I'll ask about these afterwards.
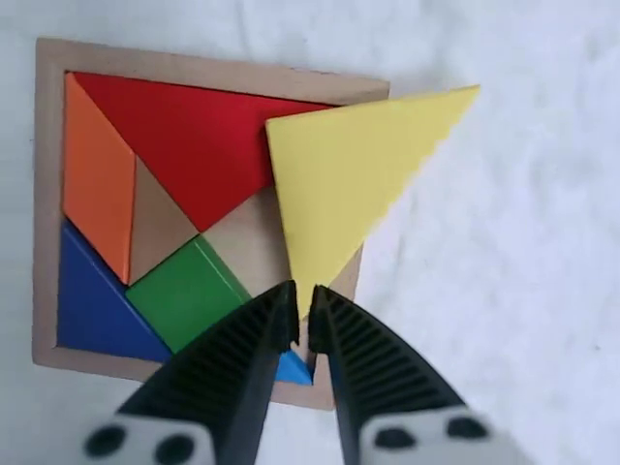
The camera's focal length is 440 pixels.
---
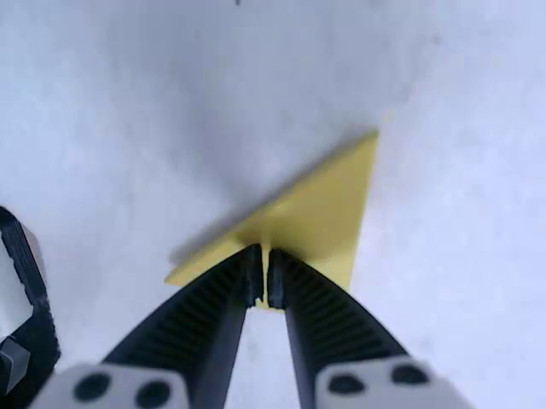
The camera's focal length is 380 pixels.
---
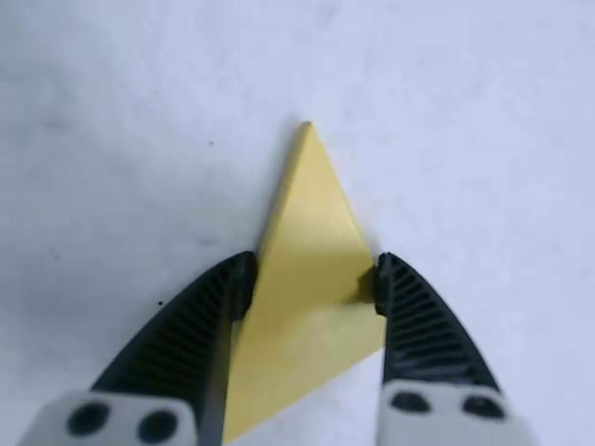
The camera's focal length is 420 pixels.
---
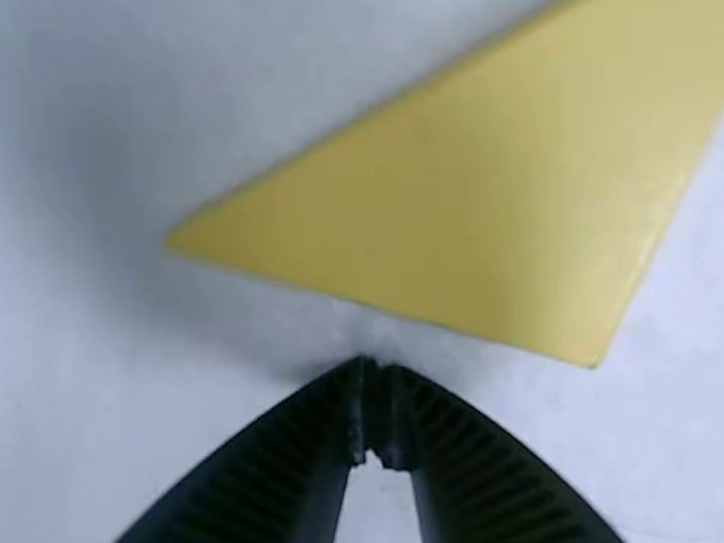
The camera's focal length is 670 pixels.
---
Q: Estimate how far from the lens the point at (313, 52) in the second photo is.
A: Close to 11.1 cm.
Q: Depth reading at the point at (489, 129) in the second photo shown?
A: Estimated at 10.7 cm.
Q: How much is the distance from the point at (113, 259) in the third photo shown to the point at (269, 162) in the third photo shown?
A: ~5.4 cm
